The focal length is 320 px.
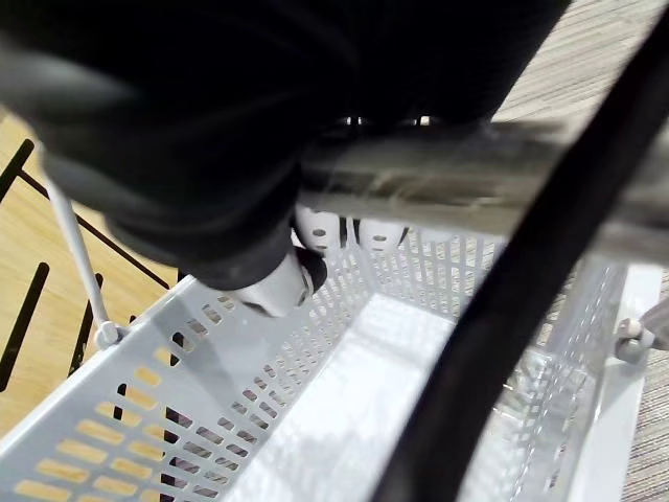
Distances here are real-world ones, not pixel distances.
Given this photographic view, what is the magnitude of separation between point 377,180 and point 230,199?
0.031 meters

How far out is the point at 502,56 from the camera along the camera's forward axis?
57mm

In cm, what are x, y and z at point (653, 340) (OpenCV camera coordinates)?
(13.8, 3.2, 13.0)

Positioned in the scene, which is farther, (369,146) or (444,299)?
(444,299)

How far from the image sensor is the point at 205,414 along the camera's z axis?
0.248 metres

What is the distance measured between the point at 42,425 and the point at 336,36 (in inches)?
8.64

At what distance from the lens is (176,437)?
0.764 feet

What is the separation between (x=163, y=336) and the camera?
0.201 meters

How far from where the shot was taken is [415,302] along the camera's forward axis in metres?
0.373

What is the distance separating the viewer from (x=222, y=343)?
0.240 metres

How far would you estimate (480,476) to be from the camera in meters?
0.258

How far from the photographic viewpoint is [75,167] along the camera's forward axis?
55 mm

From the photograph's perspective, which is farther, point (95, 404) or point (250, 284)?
point (95, 404)

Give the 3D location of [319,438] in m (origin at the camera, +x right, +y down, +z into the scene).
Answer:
(-0.007, 0.174, 0.314)

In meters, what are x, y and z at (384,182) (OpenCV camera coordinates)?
(0.012, -0.017, 0.068)

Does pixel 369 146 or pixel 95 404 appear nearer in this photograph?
pixel 369 146

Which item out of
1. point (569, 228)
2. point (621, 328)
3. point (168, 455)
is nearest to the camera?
point (569, 228)

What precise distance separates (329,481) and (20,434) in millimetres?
235

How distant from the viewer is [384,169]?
68 millimetres

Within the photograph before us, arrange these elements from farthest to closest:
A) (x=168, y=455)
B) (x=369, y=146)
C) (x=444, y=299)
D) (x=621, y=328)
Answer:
(x=444, y=299)
(x=168, y=455)
(x=621, y=328)
(x=369, y=146)

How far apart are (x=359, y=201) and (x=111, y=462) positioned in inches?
9.71

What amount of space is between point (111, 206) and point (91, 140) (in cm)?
1.4

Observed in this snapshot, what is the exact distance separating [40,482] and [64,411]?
0.042 metres
